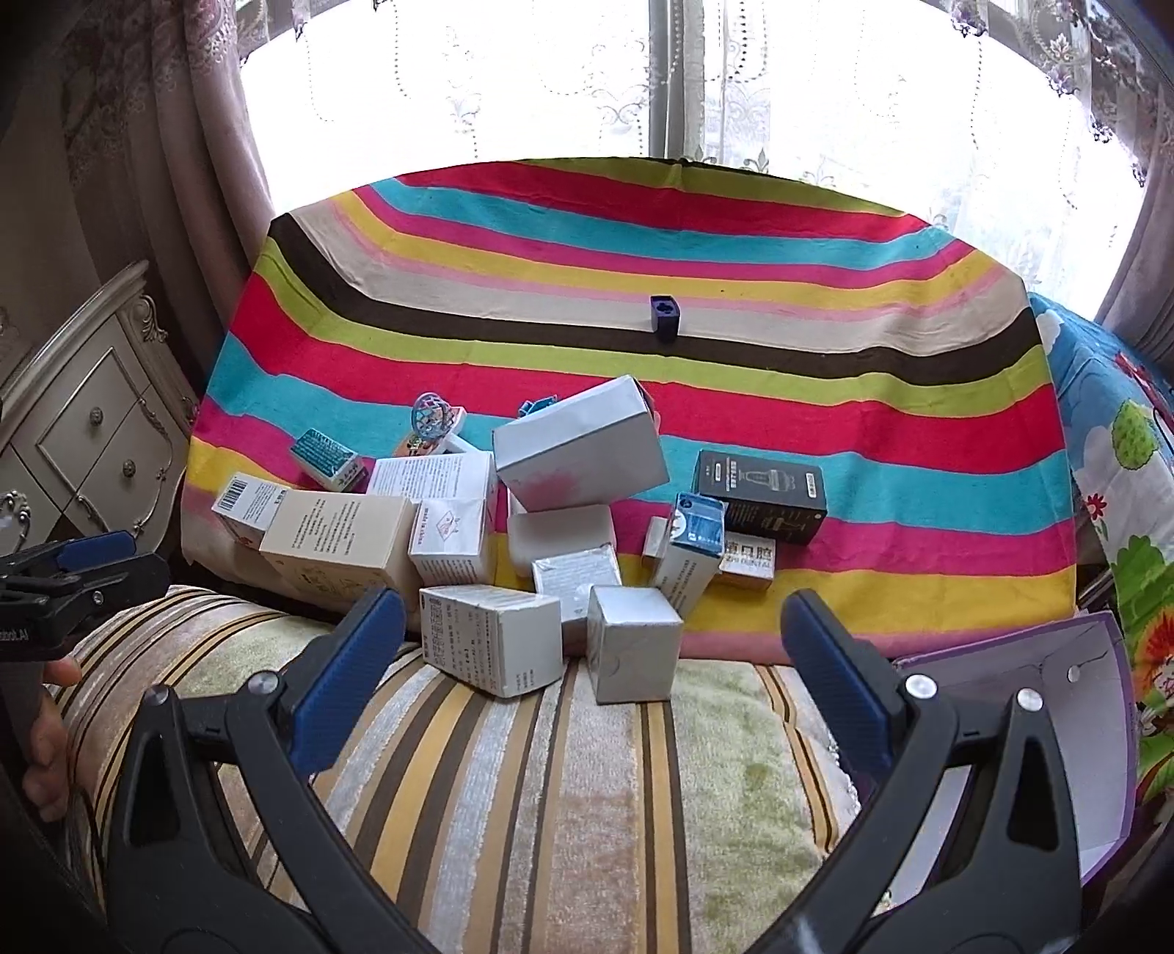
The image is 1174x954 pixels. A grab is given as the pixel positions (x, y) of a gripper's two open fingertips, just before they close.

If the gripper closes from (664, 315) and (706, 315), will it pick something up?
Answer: No

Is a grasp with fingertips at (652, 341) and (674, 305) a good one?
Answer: Yes

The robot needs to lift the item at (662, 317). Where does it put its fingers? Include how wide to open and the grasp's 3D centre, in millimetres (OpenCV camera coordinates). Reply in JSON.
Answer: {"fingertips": [[641, 323], [686, 322]], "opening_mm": 47, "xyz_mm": [73, -139, 457]}

